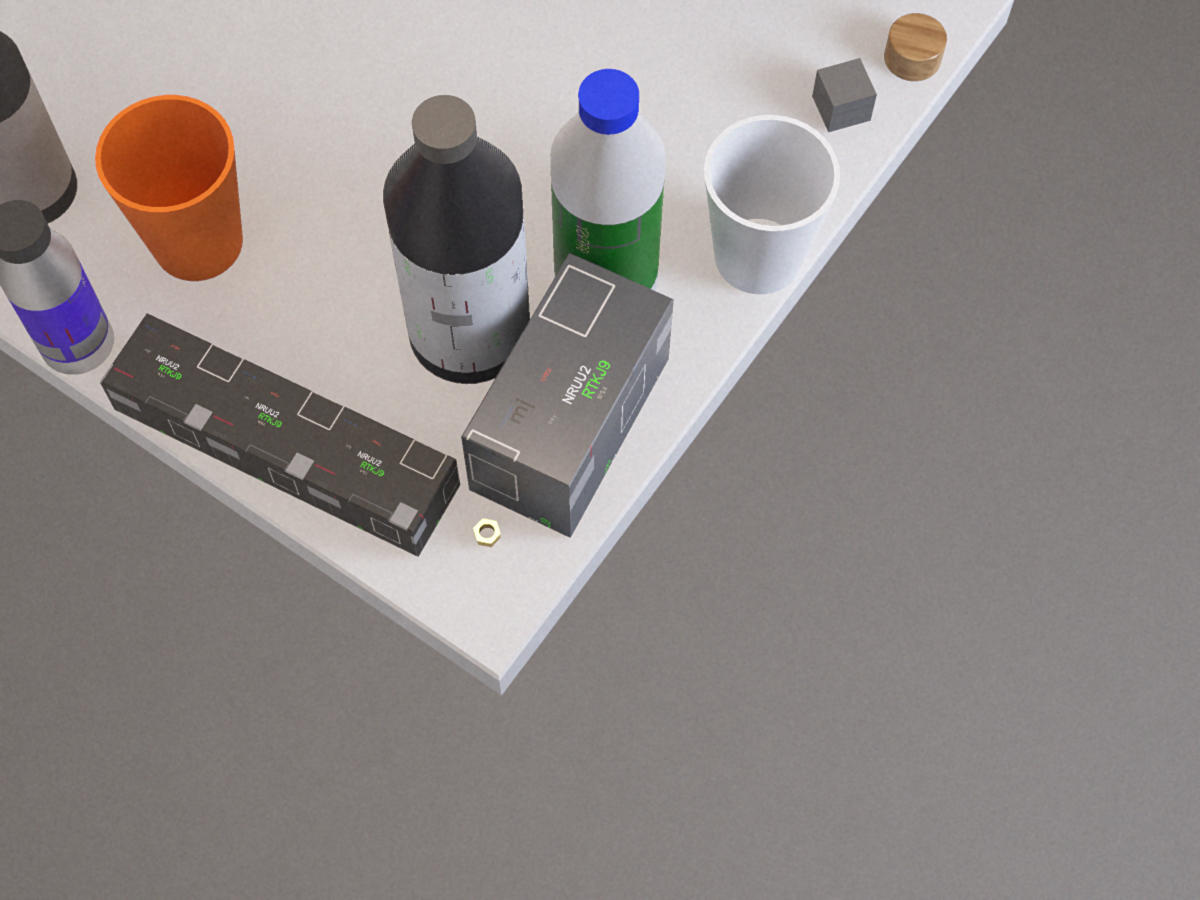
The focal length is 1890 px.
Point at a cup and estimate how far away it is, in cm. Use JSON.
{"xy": [768, 191], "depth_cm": 108.1}
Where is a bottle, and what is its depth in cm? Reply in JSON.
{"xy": [609, 181], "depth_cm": 95.3}
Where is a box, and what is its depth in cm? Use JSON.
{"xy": [568, 394], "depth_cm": 98.1}
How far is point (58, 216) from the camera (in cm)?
110.5
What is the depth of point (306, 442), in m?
1.008
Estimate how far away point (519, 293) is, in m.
1.007
